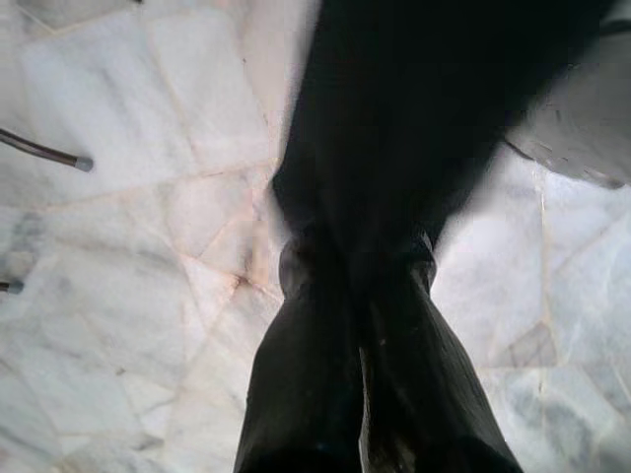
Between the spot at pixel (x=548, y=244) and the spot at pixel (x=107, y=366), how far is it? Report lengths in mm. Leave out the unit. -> 1129
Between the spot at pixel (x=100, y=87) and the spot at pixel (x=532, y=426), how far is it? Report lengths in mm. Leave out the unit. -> 1147
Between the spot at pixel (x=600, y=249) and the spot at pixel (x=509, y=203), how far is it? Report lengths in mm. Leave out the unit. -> 195
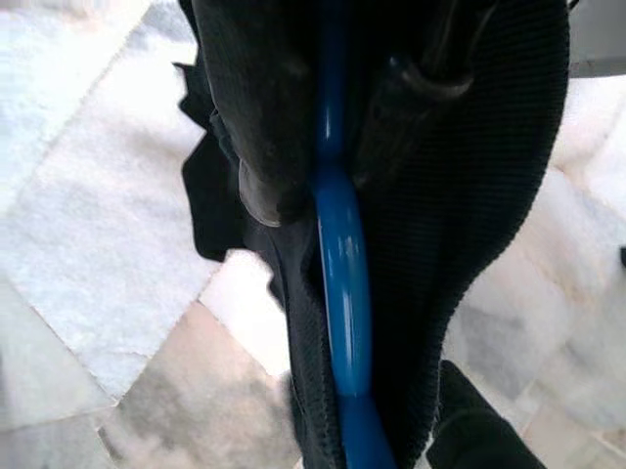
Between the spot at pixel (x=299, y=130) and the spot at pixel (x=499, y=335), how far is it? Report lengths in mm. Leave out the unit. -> 715
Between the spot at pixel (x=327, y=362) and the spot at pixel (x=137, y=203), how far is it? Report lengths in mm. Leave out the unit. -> 636
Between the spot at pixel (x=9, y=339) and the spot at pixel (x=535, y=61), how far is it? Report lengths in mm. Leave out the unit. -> 827
